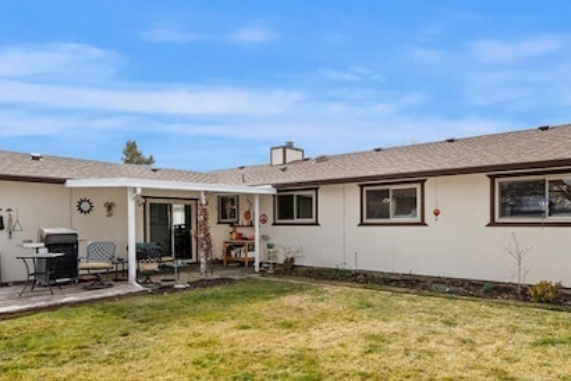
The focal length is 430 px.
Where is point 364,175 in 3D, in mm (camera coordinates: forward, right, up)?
(10407, 1898, 332)

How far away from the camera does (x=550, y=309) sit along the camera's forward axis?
267 inches

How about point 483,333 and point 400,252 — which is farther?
point 400,252

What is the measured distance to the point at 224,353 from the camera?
182 inches

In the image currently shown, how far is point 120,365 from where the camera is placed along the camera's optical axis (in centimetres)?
439

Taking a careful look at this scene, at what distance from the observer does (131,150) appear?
118 feet

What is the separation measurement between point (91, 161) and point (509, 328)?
1220 centimetres

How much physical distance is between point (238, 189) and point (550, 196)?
7070 mm

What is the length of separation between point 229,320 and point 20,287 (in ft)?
19.1

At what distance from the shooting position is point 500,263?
856cm

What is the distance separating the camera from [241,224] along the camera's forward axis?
13.9m

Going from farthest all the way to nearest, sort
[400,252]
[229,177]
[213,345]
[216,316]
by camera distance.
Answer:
[229,177] > [400,252] > [216,316] > [213,345]

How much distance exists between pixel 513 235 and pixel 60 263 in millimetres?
9288

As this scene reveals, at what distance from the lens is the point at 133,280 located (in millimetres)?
8999

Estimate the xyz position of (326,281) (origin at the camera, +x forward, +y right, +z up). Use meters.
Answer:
(10.15, 0.98, -2.20)

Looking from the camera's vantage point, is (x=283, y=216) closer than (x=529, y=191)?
No

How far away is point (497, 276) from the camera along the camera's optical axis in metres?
8.58

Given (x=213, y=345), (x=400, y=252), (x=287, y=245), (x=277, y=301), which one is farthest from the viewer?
(x=287, y=245)

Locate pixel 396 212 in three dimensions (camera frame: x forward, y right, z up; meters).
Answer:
(10.32, 2.67, -0.54)

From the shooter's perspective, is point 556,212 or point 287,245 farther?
point 287,245

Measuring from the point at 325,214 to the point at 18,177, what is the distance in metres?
7.35

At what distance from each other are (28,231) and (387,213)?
8566 millimetres

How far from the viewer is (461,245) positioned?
9.08 metres
